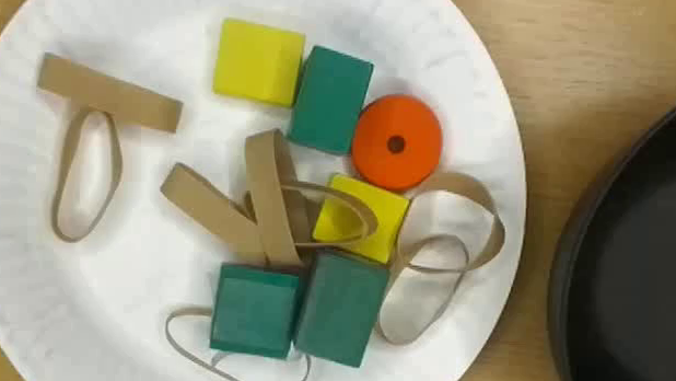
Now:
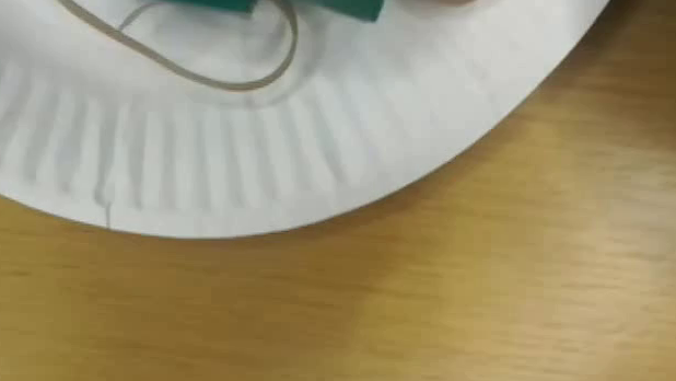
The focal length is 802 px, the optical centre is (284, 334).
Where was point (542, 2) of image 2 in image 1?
[448, 343]
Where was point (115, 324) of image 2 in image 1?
out of view
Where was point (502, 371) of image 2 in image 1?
out of view
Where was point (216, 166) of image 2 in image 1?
out of view
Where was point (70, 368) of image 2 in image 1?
out of view
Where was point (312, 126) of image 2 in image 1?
out of view
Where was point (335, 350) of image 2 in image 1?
out of view
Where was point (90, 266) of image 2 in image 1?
out of view
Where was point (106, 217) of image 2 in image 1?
out of view
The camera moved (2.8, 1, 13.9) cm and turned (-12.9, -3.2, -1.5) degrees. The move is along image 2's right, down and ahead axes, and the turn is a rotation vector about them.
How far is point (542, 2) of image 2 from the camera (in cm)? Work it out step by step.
Same point in image 1: (448, 343)
Lens distortion: small
Corrected for the turn = (448, 343) rotated by (12.9, 3.2, 1.5) degrees = (502, 164)
Parallax in y = 164 - 2 = 162 px
Pixels from centre = 164 - 334 = -170 px
Depth = (focal length * move down - pixels from centre * move ahead) / parallax = (802 * 1 - (-170) * 13.9) / 162 = (802 - (-2363)) / 162 = 3165 / 162 = 19.5 cm
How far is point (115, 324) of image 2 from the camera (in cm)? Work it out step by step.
Same point in image 1: out of view, so can't triangulate
Depth: about 24.3 cm
